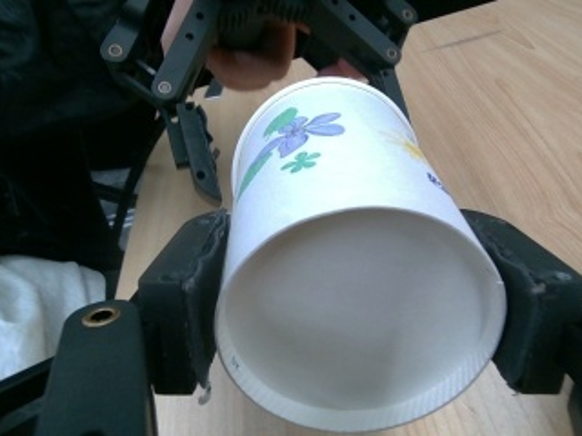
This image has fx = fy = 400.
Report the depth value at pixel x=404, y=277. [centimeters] 6.9 cm
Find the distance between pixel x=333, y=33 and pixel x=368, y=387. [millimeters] 154 mm
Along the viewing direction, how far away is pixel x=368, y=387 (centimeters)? 7.7 cm
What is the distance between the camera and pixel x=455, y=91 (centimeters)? 35.8 cm
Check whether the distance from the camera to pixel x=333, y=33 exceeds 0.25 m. no
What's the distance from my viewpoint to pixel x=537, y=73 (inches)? 13.6 in
